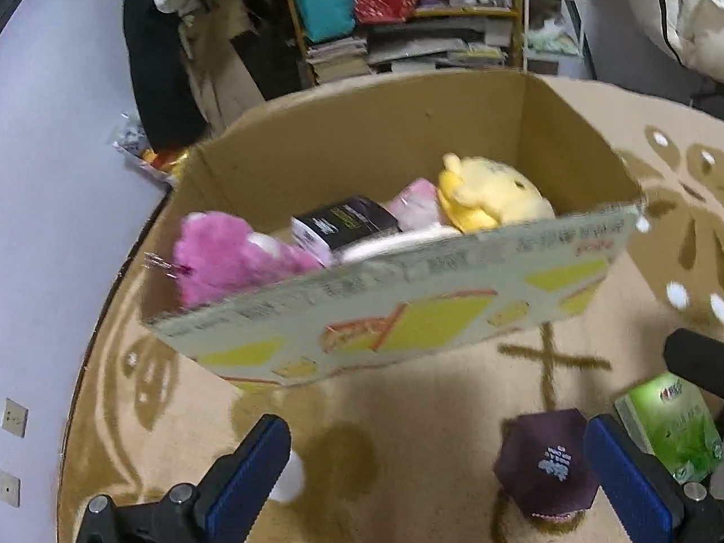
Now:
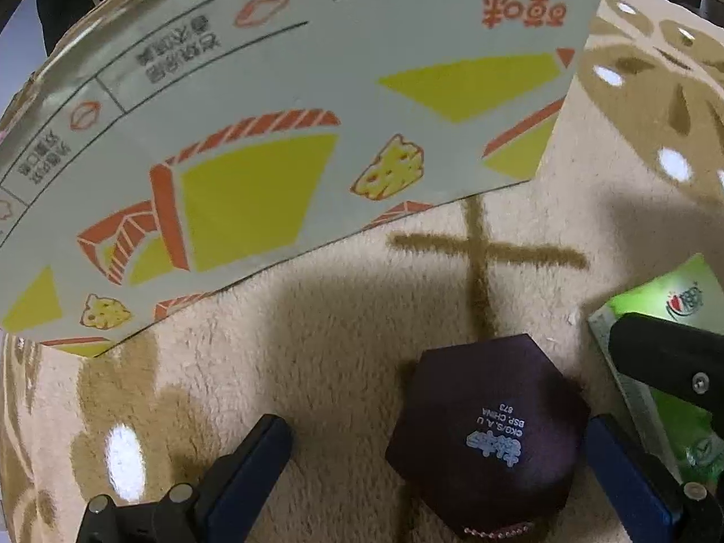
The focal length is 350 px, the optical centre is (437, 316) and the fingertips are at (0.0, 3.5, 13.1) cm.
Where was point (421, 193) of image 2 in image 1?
[521, 323]
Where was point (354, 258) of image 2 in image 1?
[477, 356]
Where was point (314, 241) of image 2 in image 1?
[455, 344]
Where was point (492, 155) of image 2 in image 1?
[564, 303]
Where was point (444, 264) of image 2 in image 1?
[529, 365]
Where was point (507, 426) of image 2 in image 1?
[561, 458]
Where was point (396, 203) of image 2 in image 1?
[507, 327]
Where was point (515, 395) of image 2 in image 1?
[567, 441]
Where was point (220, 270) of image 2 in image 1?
[392, 354]
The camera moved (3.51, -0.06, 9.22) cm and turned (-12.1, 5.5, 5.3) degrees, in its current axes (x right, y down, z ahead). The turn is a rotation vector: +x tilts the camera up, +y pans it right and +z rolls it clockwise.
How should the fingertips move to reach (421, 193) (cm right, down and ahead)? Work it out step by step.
In image 1: (521, 323)
Lens distortion: small
Corrected for the turn = (521, 323) rotated by (12.1, -5.5, -5.3) degrees = (484, 243)
Shift in x = 484 - 421 = 63 px
Pixels from centre = 484 - 437 = 47 px
Depth = (focal length × move right - pixels from centre × move ahead) / shift = (350 × 3.51 - 47 × 9.22) / 63 = (1228.5 - 433.34) / 63 = 795.16 / 63 = 12.6 cm
Right of the camera ≈ -0.6 cm
Down from the camera ≈ -4.7 cm
From the fingertips = (right, down, depth) - fingertips = (-0.6, -4.7, 12.6) - (0.0, 3.5, 13.1) = (-0.6, -8.2, -0.5) cm
Between the fingers? no
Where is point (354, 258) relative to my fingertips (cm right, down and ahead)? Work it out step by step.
In image 1: (477, 356)
Lens distortion: small
Corrected for the turn = (477, 356) rotated by (12.1, -5.5, -5.3) degrees = (443, 280)
Shift in x = 443 - 354 = 89 px
Pixels from centre = 443 - 437 = 6 px
Depth = (focal length × move right - pixels from centre × move ahead) / shift = (350 × 3.51 - 6 × 9.22) / 89 = (1228.5 - 55.32) / 89 = 1173.18 / 89 = 13.2 cm
Right of the camera ≈ -3.2 cm
Down from the camera ≈ -2.3 cm
From the fingertips = (right, down, depth) - fingertips = (-3.2, -2.3, 13.2) - (0.0, 3.5, 13.1) = (-3.2, -5.8, 0.1) cm
Between the fingers? no
